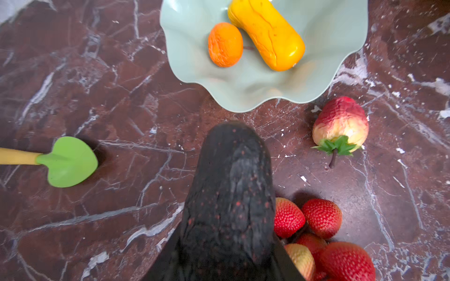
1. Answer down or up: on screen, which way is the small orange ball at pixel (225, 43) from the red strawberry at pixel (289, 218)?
Up
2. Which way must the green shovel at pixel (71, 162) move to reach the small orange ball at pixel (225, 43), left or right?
Right
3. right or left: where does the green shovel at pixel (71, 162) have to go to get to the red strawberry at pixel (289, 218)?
Right
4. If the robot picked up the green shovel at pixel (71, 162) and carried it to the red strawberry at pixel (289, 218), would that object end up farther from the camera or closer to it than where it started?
Closer
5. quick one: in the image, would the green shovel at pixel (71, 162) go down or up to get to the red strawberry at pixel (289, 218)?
Down
